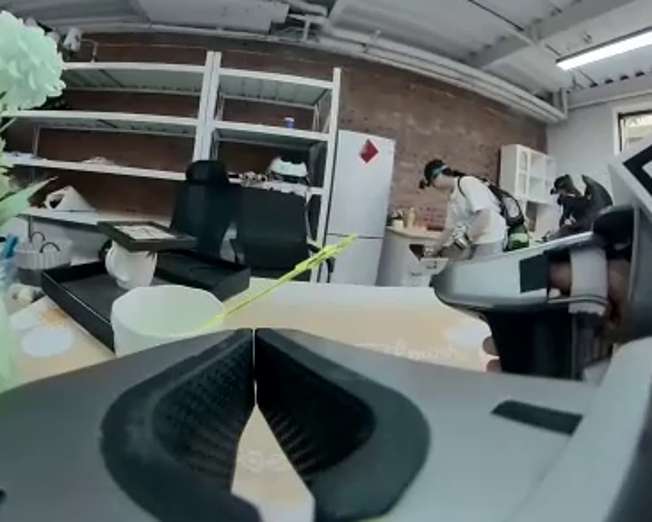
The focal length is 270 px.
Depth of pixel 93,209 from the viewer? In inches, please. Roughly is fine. 70 inches or so.
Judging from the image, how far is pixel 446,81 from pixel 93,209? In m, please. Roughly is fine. approx 3.98 metres
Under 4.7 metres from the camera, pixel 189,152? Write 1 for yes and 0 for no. 1
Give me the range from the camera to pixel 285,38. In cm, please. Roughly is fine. Close to 200 centimetres.
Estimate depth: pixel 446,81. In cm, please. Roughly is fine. I'd estimate 268 centimetres.
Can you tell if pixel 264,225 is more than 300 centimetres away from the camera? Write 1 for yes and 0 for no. 0
